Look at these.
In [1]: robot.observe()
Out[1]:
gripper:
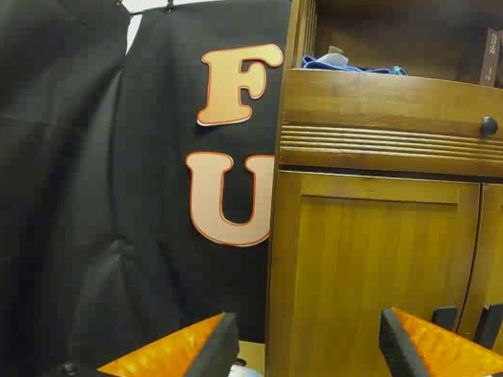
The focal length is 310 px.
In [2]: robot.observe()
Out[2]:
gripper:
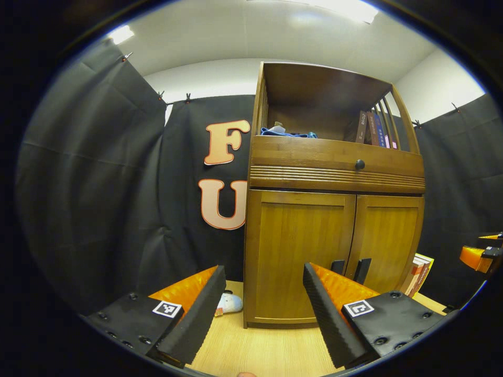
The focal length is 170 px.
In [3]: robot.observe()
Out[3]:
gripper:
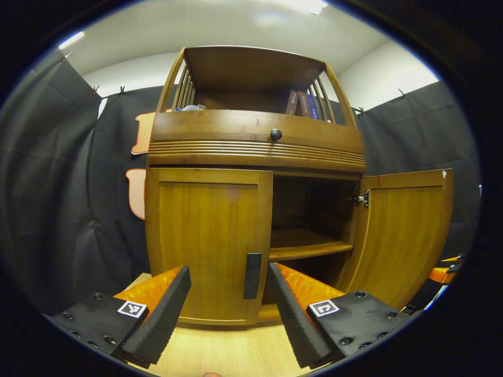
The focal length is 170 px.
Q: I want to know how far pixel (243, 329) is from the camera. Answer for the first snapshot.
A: I'd estimate 901 millimeters.
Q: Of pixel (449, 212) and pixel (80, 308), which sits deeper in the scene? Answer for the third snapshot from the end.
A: Pixel (80, 308) lies farther out.
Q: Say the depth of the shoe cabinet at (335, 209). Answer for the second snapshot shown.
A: 354 millimeters, roughly.
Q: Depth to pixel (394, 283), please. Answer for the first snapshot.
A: Its depth is about 338 millimeters.
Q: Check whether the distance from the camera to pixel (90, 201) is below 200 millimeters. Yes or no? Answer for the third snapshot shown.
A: no
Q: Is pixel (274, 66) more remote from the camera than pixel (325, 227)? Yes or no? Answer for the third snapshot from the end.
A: yes
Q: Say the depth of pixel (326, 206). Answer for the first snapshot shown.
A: 361 millimeters from the camera.
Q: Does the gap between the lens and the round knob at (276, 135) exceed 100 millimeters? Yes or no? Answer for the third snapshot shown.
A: yes
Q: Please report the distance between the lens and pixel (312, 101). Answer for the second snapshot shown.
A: Depth: 647 millimeters.
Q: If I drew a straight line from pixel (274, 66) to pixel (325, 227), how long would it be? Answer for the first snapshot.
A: About 697 millimeters.
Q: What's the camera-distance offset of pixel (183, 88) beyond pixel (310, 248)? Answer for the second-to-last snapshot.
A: Pixel (183, 88) sits 598 millimeters further back.
